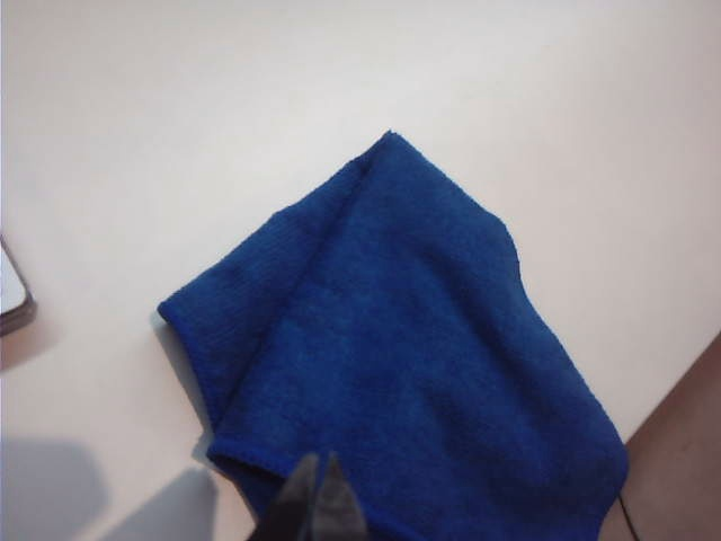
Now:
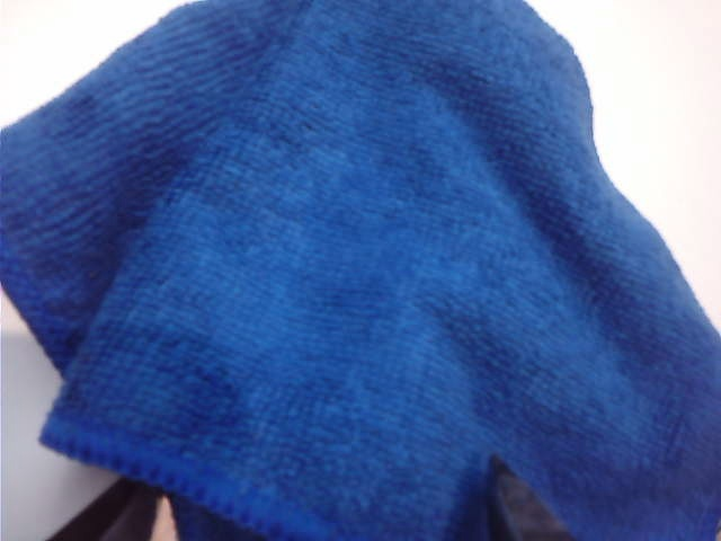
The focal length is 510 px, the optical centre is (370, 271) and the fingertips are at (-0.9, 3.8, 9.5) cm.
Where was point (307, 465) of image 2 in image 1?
[355, 472]
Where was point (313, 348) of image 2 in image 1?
[355, 409]
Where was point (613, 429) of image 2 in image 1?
[526, 460]
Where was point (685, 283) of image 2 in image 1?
[571, 372]
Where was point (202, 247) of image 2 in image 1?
[297, 350]
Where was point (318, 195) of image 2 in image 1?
[356, 321]
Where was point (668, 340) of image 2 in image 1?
[558, 408]
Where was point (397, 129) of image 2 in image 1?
[401, 283]
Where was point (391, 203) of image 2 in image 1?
[397, 326]
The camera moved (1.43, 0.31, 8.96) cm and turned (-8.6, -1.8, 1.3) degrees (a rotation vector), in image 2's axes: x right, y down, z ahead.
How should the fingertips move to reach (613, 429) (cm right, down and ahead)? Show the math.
In image 1: (526, 460)
Lens distortion: small
Corrected for the turn = (526, 460) rotated by (8.6, 1.8, -1.3) degrees = (540, 375)
Parallax in x = 540 - 613 = -73 px
Pixels from centre = 540 - 370 = 170 px
Depth = (focal length · move right - pixels from centre · move ahead) / parallax = (510 · 1.43 - 170 · 8.96) / (-73) = (729.3 - 1523.2) / (-73) = -793.9 / (-73) = 10.9 cm
Right of the camera = (x - centre x) · depth / focal length = (613 - 370) · 10.9 / 510 = 5.2 cm
Down from the camera = (y - centre y) · depth / focal length = (429 - 271) · 10.9 / 510 = 3.4 cm
From the fingertips = (right, down, depth) - fingertips = (5.2, 3.4, 10.9) - (-0.9, 3.8, 9.5) = (6.1, -0.4, 1.4) cm
Is that point where the fingertips would close? no
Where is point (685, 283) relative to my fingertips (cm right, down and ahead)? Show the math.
In image 1: (571, 372)
Lens distortion: small
Corrected for the turn = (571, 372) rotated by (8.6, 1.8, -1.3) degrees = (587, 290)
Parallax in x = 587 - 685 = -98 px
Pixels from centre = 587 - 370 = 217 px
Depth = (focal length · move right - pixels from centre · move ahead) / parallax = (510 · 1.43 - 217 · 8.96) / (-98) = (729.3 - 1944.32) / (-98) = -1215.02 / (-98) = 12.4 cm
Right of the camera = (x - centre x) · depth / focal length = (685 - 370) · 12.4 / 510 = 7.7 cm
Down from the camera = (y - centre y) · depth / focal length = (283 - 271) · 12.4 / 510 = 0.3 cm
From the fingertips = (right, down, depth) - fingertips = (7.7, 0.3, 12.4) - (-0.9, 3.8, 9.5) = (8.6, -3.5, 2.9) cm
Is that point where the fingertips would close? no
